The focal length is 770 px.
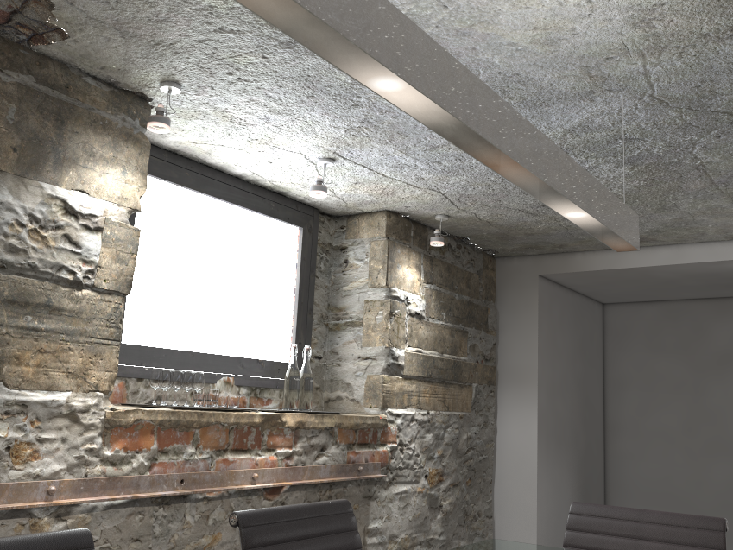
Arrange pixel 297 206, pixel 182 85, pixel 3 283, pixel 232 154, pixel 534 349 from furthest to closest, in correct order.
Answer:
pixel 534 349 > pixel 297 206 > pixel 232 154 > pixel 182 85 > pixel 3 283

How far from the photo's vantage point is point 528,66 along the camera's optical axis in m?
2.31

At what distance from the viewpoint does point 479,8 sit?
1998mm

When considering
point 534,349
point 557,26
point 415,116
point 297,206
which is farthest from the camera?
point 534,349

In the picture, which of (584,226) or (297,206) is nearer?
(584,226)

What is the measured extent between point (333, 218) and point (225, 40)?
206 centimetres

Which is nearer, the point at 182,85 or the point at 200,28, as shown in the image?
the point at 200,28

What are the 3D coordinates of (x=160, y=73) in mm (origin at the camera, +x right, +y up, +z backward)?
(-677, 661, -2516)

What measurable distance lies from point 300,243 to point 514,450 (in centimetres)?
201

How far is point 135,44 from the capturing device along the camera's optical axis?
7.60 ft

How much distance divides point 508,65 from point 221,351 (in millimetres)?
1909

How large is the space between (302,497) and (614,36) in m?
2.23

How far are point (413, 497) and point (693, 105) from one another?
247 centimetres

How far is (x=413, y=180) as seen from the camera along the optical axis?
354cm

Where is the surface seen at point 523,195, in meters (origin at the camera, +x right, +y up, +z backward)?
(0.76, 0.38, -3.68)

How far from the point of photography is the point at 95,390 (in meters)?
2.51

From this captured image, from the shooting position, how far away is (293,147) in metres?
3.16

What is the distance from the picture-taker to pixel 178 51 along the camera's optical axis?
2.35m

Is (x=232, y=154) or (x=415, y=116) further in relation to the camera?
(x=232, y=154)

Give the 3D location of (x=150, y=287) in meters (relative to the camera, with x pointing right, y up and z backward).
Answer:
(-0.90, -0.05, -3.21)

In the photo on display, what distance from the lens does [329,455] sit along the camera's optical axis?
347cm

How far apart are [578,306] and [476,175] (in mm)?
2539

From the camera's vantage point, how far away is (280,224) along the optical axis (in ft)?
12.8
